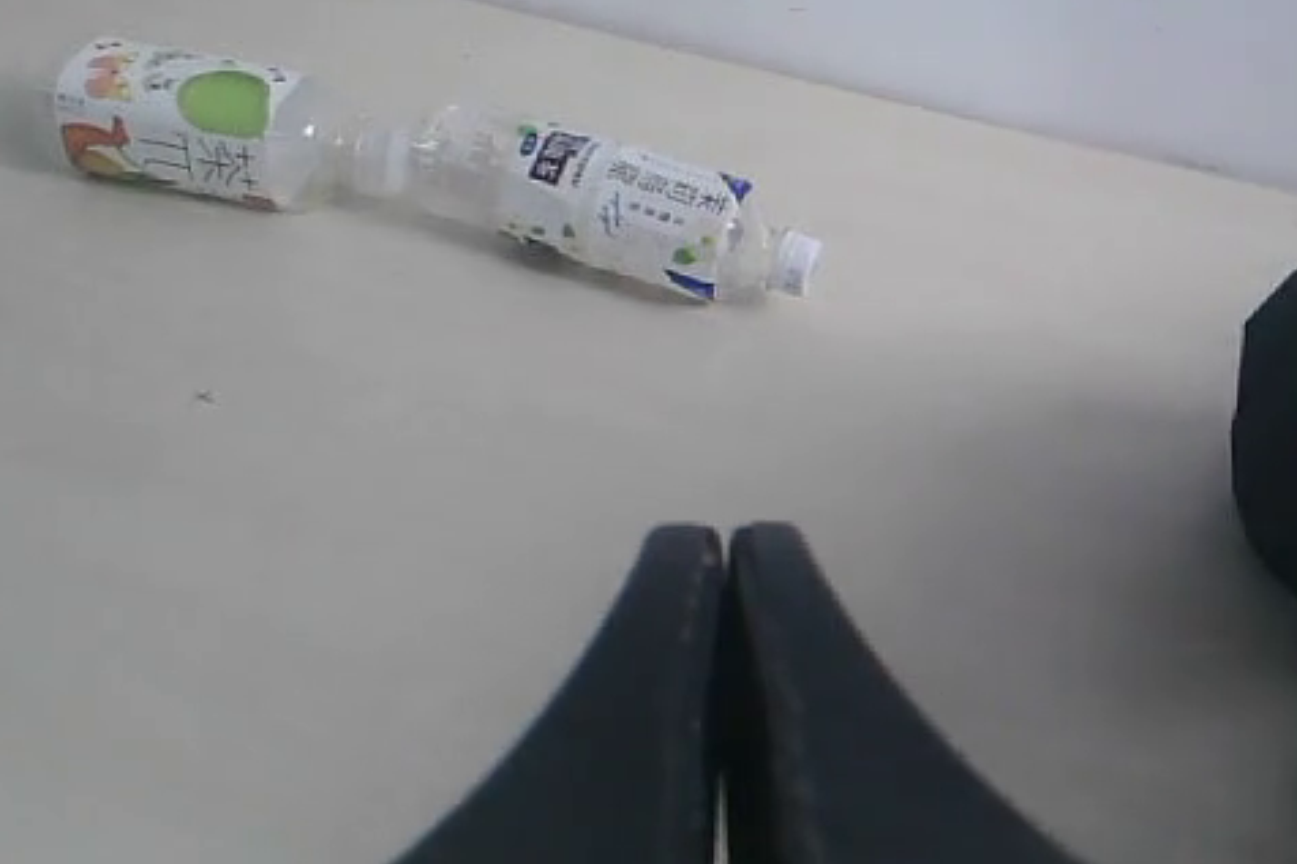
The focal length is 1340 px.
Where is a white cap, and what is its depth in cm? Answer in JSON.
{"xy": [380, 151], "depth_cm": 68.3}
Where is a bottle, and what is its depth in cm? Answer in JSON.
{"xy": [652, 219], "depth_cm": 64.1}
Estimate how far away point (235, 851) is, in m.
0.439
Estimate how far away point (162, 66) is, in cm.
68.2
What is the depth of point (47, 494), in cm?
54.4
